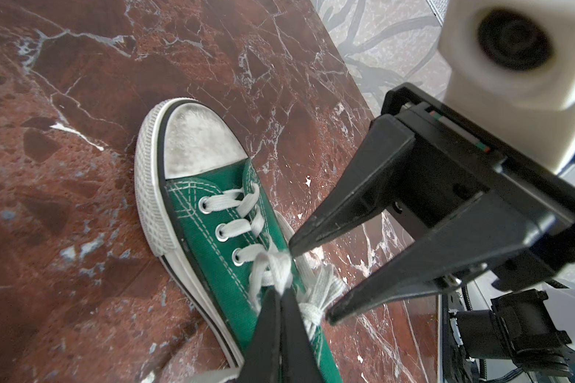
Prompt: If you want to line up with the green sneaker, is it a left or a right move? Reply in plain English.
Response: To line up with the green sneaker, the gripper must shift left.

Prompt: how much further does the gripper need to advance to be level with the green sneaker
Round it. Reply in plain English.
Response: Only counting the approach direction, the green sneaker is forward of the fingertip plane by 0.05 m.

